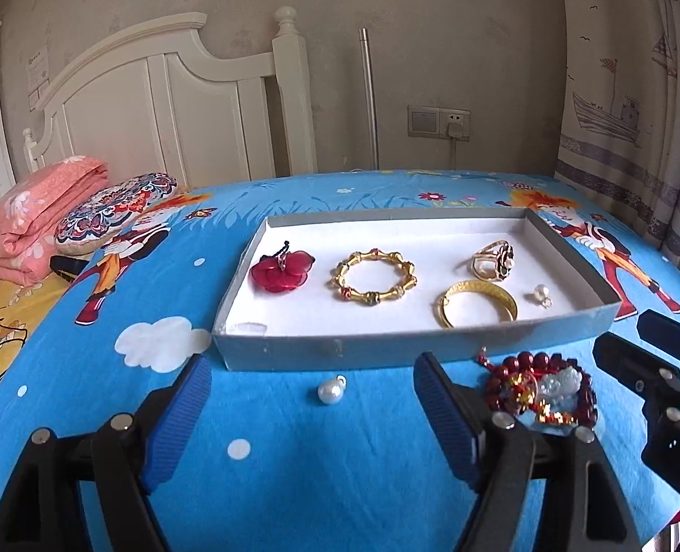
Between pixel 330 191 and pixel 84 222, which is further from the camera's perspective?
pixel 84 222

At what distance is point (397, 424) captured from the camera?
154 millimetres

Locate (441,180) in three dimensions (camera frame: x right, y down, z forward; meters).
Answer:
(0.173, -0.159, 0.493)

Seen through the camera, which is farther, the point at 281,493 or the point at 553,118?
the point at 553,118

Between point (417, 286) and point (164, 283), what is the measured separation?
0.240m

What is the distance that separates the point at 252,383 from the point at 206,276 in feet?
0.475

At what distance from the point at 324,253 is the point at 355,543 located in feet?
0.784

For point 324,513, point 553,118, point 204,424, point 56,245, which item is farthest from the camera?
point 553,118

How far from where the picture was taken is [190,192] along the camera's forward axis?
507 mm

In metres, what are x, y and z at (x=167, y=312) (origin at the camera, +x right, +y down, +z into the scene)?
(-0.148, 0.032, 0.241)

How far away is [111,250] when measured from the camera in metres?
0.344

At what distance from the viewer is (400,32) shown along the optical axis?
0.647m

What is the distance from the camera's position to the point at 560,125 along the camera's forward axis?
2.237 ft

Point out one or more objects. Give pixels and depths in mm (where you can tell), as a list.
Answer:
- red flower charm (282, 273): 241 mm
- gold bamboo bangle (374, 277)
- gold band (477, 304)
- loose pearl (331, 391): 164 mm
- grey tray (416, 347)

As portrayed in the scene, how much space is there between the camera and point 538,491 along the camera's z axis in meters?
0.107

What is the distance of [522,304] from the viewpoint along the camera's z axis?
0.222 m

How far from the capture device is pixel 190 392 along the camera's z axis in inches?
3.64

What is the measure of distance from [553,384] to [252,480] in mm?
171
